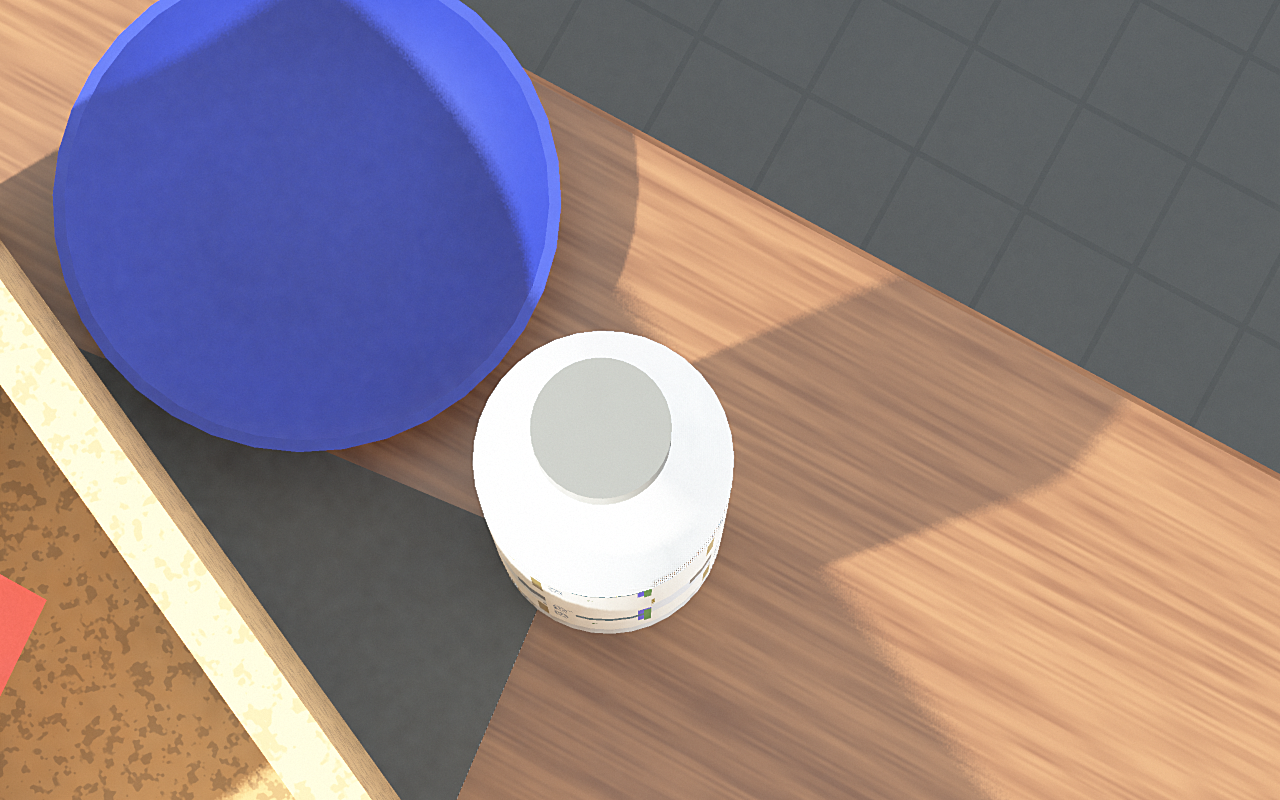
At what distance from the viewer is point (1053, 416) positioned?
102.6 cm

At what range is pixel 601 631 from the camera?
1012 millimetres

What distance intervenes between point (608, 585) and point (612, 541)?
0.78 inches

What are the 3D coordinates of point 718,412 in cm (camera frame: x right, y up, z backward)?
(1.8, -0.3, -89.0)

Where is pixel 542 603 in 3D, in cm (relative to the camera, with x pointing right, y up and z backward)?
(-2.4, -5.0, -98.2)

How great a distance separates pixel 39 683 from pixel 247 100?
0.523ft

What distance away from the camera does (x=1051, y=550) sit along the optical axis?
1022mm

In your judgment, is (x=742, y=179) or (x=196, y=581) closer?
(x=196, y=581)

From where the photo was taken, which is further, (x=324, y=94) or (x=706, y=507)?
(x=324, y=94)

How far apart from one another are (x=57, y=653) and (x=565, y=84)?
801mm

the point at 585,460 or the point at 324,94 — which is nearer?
the point at 585,460

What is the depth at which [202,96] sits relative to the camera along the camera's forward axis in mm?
1028

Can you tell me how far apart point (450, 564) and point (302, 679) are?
0.092m

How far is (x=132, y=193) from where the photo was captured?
1.022m

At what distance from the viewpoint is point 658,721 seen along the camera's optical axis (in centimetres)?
101.6

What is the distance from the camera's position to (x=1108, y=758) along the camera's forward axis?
101.4cm

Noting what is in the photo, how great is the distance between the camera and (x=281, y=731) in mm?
845
